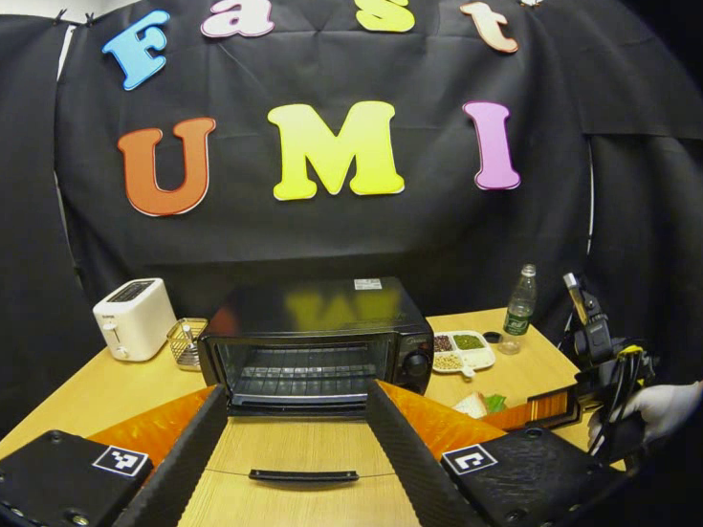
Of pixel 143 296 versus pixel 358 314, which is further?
pixel 143 296

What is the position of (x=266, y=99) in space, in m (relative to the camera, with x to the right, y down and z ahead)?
(-0.214, -0.512, 0.704)

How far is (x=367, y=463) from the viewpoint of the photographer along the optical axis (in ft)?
1.199

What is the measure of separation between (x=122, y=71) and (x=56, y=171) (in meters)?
0.441

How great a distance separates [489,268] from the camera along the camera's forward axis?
879 millimetres

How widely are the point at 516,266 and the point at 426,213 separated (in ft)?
1.250

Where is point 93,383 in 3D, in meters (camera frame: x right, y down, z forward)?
(-0.555, 0.313, 0.445)

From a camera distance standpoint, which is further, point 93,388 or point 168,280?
point 168,280

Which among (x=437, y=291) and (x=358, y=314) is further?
(x=437, y=291)

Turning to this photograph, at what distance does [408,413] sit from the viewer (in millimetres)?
116

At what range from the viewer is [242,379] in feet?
1.610

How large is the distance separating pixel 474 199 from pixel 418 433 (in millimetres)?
830

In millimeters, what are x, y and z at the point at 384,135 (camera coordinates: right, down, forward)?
(103, -394, 767)

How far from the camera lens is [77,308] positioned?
0.693 metres

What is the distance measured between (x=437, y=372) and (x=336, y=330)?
0.303 meters

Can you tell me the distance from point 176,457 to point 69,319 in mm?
1037

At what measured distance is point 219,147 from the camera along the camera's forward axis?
0.720 metres

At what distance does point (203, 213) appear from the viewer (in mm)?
750

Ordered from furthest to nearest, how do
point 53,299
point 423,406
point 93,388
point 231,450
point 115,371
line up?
point 53,299
point 115,371
point 93,388
point 231,450
point 423,406

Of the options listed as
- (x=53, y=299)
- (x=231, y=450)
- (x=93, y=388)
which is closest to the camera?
(x=231, y=450)

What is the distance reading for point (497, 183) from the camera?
2.625 feet

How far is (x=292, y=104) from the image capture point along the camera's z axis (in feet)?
2.358

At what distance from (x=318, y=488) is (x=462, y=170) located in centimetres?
86.8
